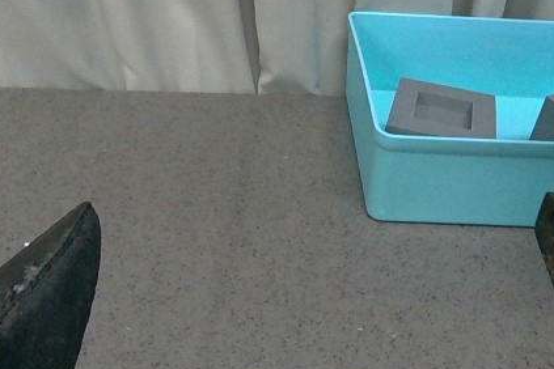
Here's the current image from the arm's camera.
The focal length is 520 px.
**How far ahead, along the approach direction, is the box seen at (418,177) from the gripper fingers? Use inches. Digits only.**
10.5

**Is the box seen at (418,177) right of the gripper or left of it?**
right

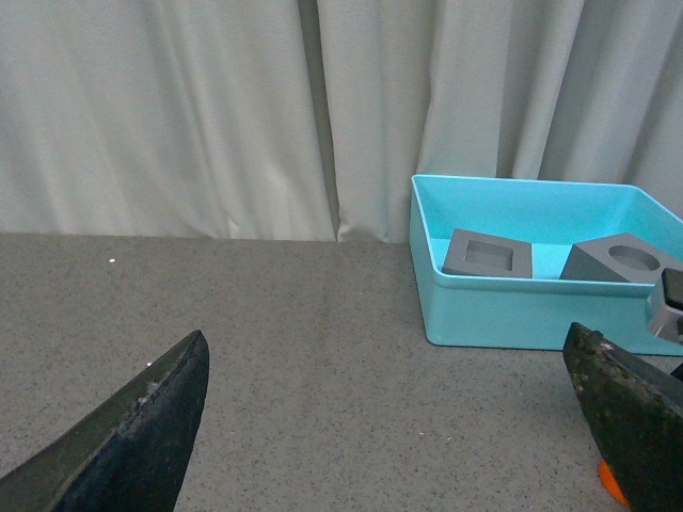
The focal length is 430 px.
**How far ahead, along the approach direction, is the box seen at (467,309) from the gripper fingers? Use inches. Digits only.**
10.5

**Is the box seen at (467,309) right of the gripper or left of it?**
right

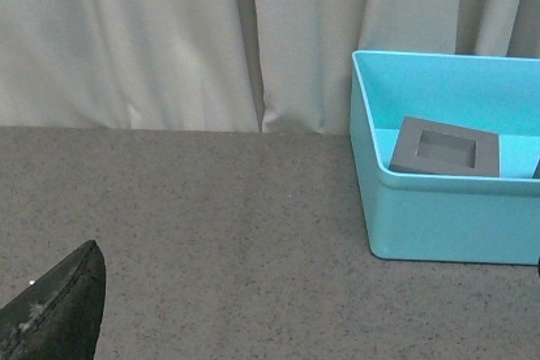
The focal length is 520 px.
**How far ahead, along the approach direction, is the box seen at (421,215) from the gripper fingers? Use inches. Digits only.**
10.5

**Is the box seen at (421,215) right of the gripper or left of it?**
right

